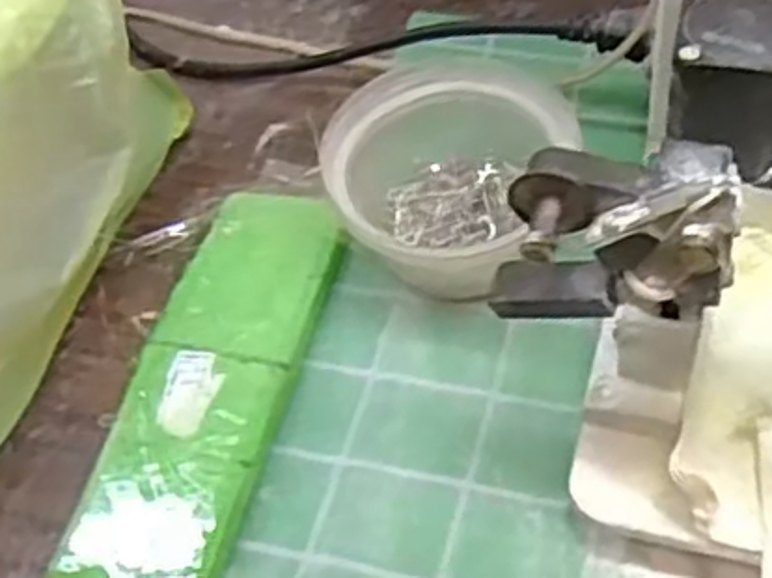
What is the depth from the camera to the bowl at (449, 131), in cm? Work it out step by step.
Edges: (517, 66), (398, 277)
Physical size parallel to the image plane ≈ 9.8 cm
Size in the image = √((517 − 398)² + (277 − 66)²) = 242 px
Focal length ≈ 1090 px
Depth = focal length × physical size / size in the image = 1090 × 9.8 / 242 = 44.1 cm
